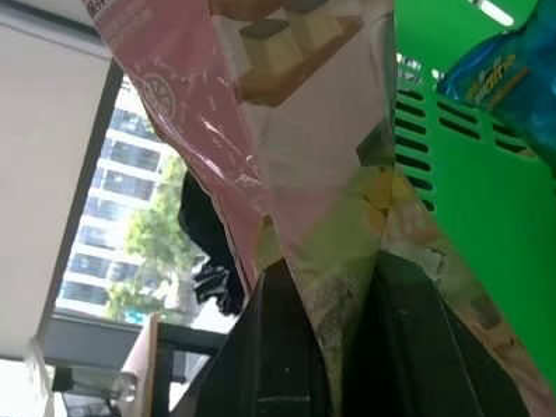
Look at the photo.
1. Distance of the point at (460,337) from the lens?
6.8 cm
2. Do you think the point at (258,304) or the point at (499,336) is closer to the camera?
the point at (258,304)
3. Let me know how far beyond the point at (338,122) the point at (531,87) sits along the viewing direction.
19.4 cm
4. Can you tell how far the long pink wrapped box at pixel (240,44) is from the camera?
8.7 cm
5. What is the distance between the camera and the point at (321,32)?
8.8 cm
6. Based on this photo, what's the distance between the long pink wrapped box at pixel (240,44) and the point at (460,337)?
5.4 cm
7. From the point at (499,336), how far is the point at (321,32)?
6.3 cm
